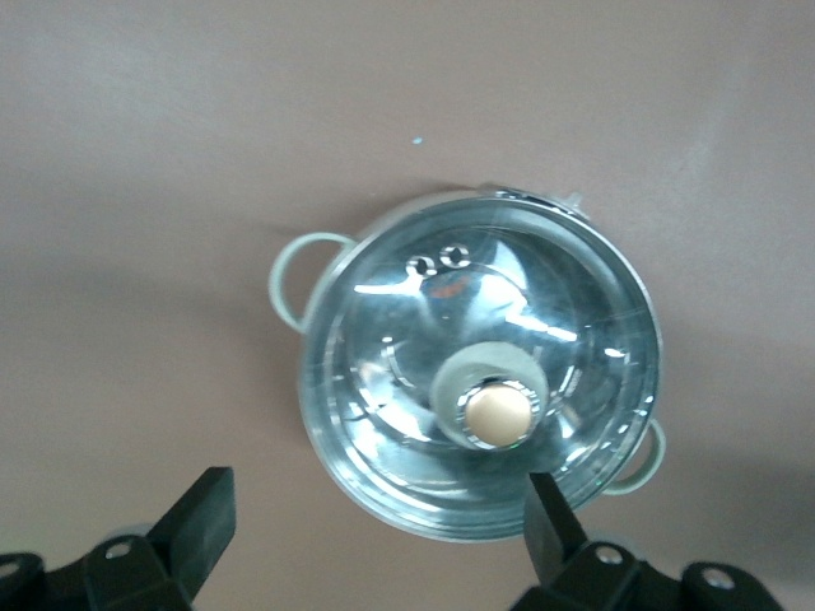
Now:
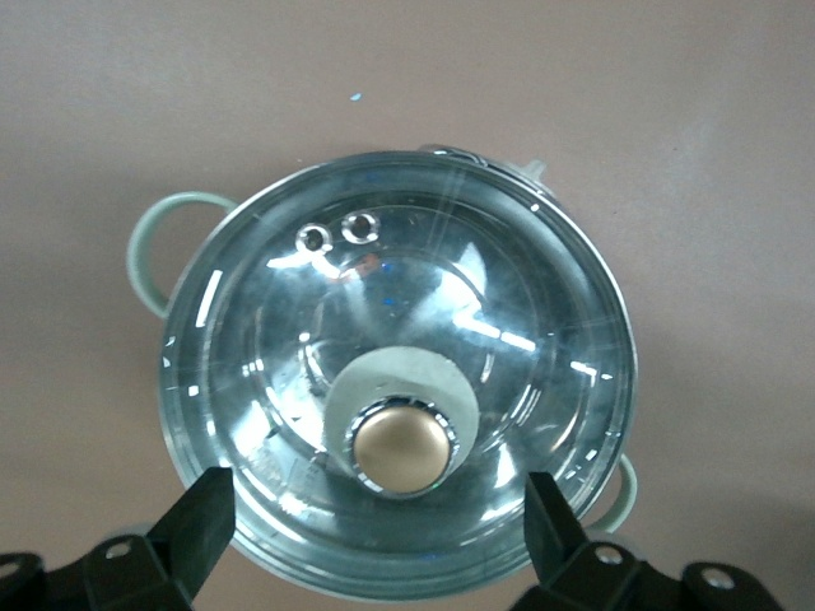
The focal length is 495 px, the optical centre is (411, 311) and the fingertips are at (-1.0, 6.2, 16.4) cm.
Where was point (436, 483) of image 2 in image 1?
[523, 438]
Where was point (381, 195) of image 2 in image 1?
[460, 228]
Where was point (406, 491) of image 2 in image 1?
[504, 445]
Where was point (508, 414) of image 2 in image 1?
[557, 389]
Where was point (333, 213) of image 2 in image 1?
[425, 243]
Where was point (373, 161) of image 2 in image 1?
[456, 204]
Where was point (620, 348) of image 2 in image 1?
[647, 335]
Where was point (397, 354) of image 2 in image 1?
[486, 347]
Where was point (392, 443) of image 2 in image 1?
[493, 411]
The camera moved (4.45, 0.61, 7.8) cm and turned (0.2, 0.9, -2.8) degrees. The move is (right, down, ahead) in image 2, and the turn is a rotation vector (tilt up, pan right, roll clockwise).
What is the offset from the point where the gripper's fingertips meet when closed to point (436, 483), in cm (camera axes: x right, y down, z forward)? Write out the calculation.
Same point in image 1: (523, 438)
Lens distortion: small
With the camera's turn undone = (523, 438) rotated by (-0.2, -0.9, 2.8) degrees = (509, 445)
Shift in x = 509 − 436 = 73 px
Pixels from centre = 509 − 411 = 98 px
Depth = (focal length × move right − pixels from centre × move ahead) / shift = (495 × 4.45 − 98 × 7.8) / 73 = (2202.75 − 764.4) / 73 = 1438.35 / 73 = 19.7 cm
Right of the camera = (x − centre x) × depth / focal length = (436 − 411) × 19.7 / 495 = 1.0 cm
Down from the camera = (y − centre y) × depth / focal length = (483 − 311) × 19.7 / 495 = 6.8 cm
From the fingertips = (right, down, depth) − fingertips = (1.0, 6.8, 19.7) − (-1.0, 6.2, 16.4) = (2.0, 0.6, 3.3) cm
If I closed now, would that point be between the fingertips? no
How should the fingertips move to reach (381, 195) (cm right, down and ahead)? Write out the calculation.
Same point in image 1: (460, 228)
Lens distortion: small
With the camera's turn undone = (460, 228) rotated by (-0.2, -0.9, 2.8) degrees = (456, 232)
Shift in x = 456 − 381 = 75 px
Pixels from centre = 456 − 411 = 45 px
Depth = (focal length × move right − pixels from centre × move ahead) / shift = (495 × 4.45 − 45 × 7.8) / 75 = (2202.75 − 351) / 75 = 1851.75 / 75 = 24.7 cm
Right of the camera = (x − centre x) × depth / focal length = (381 − 411) × 24.7 / 495 = -1.5 cm
Down from the camera = (y − centre y) × depth / focal length = (195 − 311) × 24.7 / 495 = -5.8 cm
From the fingertips = (right, down, depth) − fingertips = (-1.5, -5.8, 24.7) − (-1.0, 6.2, 16.4) = (-0.5, -12.0, 8.3) cm
If I closed now, would that point be between the fingertips? no
